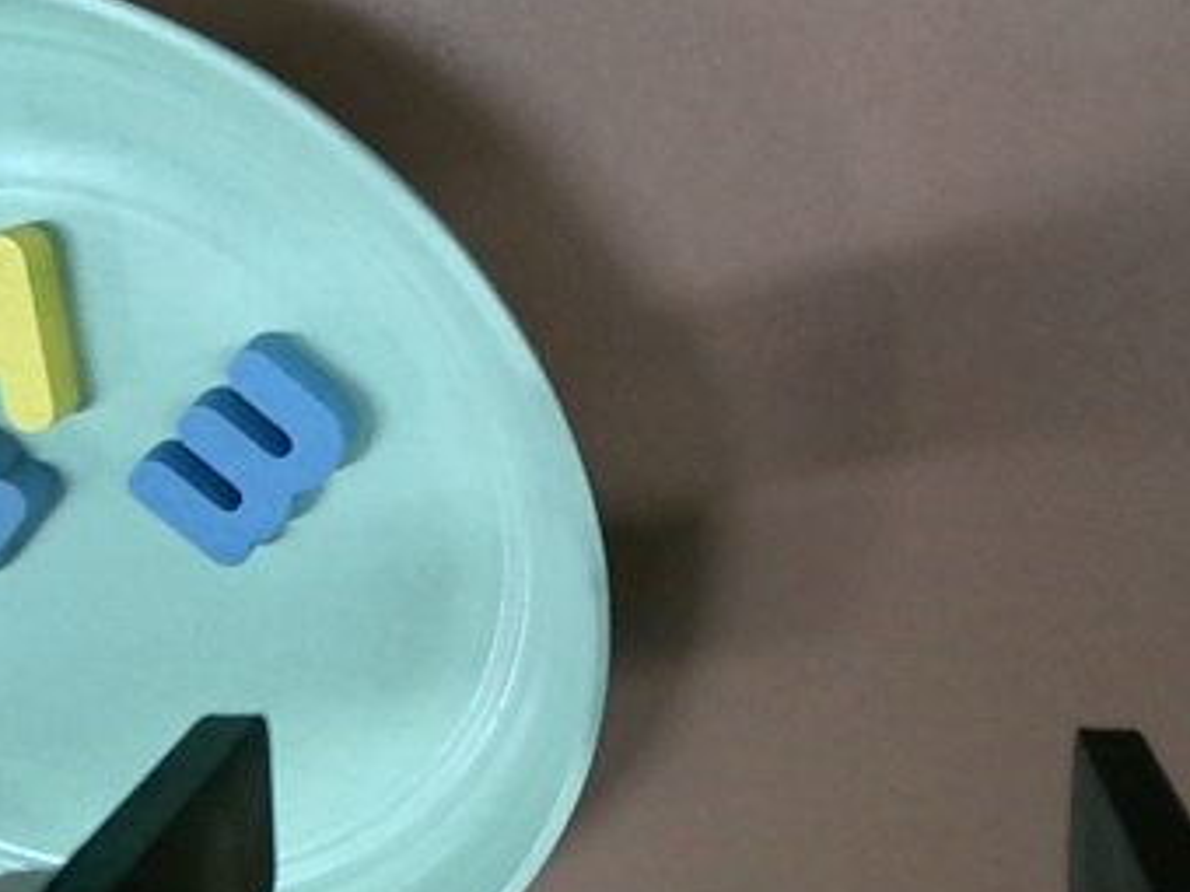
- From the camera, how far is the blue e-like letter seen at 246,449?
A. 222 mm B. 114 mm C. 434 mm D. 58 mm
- A
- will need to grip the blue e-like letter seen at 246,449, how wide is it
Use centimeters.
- 2.4 cm.
